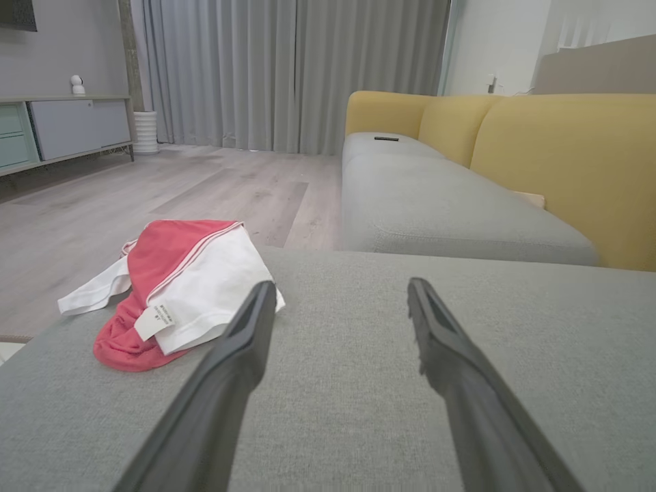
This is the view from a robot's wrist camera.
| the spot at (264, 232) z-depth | 1.57 m |
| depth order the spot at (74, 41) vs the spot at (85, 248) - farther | the spot at (74, 41) |
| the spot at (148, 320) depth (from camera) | 0.28 m |
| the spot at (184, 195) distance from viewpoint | 2.06 m |
